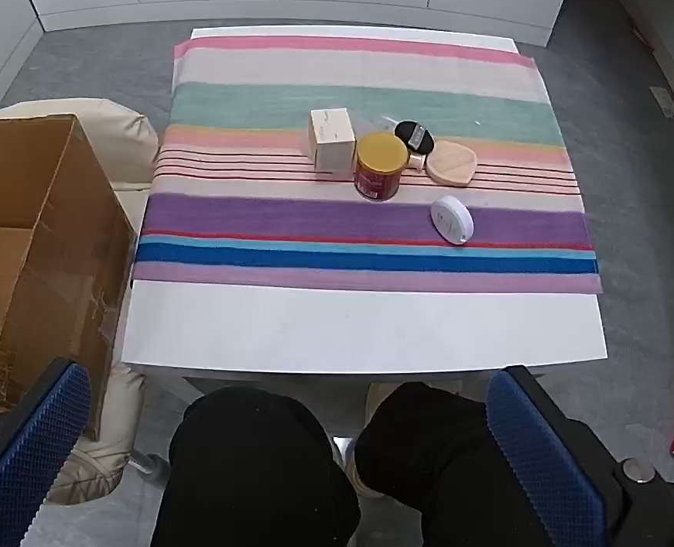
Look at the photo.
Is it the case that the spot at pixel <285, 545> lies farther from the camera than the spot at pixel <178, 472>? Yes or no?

No

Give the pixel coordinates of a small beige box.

<332, 138>

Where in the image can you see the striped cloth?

<361, 237>

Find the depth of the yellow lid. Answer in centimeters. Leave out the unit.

50.1

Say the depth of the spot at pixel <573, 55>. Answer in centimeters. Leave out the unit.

138.4

